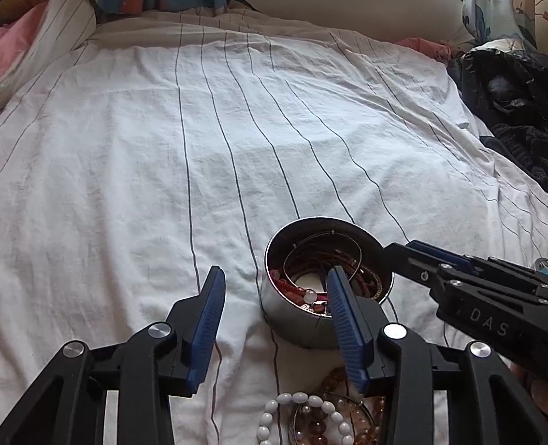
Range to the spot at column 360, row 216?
30.8 cm
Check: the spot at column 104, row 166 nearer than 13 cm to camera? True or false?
False
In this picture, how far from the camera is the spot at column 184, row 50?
56.7 cm
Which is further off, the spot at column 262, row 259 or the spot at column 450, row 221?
The spot at column 450, row 221
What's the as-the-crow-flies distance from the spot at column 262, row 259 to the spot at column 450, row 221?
23.8 cm
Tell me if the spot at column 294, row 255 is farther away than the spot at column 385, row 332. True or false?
True
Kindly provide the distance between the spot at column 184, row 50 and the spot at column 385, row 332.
68.4 cm
